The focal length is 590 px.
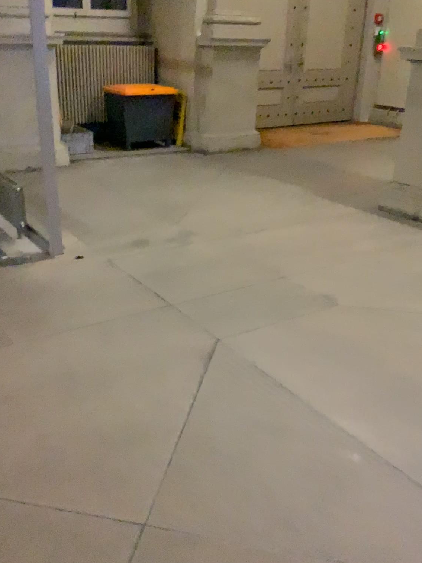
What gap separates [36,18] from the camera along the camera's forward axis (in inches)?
134

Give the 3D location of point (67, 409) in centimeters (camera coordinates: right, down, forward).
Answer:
(-58, 51, 236)

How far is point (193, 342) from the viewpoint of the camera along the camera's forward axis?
292cm

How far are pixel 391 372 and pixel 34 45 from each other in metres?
2.69

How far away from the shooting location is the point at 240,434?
2259 mm

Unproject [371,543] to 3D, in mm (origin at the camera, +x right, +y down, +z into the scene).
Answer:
(487, 792, 1792)

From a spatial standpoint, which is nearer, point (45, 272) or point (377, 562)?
point (377, 562)

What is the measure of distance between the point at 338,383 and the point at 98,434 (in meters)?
1.06

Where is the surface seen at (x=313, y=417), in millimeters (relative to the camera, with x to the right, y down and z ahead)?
(408, 543, 2375)

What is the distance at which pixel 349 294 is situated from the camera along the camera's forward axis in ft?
11.6

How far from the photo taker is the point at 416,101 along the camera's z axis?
4.91 m

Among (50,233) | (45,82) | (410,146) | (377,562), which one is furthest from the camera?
(410,146)

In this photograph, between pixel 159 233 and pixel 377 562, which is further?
pixel 159 233

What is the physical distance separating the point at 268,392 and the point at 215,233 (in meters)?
2.14

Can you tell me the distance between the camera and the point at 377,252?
4210mm

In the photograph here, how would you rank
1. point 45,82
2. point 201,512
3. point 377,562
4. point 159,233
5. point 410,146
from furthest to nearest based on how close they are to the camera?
point 410,146 → point 159,233 → point 45,82 → point 201,512 → point 377,562

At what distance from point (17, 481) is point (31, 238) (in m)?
2.56

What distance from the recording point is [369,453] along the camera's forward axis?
2.18 metres

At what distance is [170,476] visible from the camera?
79.8 inches

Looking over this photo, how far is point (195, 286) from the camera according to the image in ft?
11.7

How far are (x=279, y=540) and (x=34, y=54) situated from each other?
301cm

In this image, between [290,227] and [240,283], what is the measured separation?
1.21m
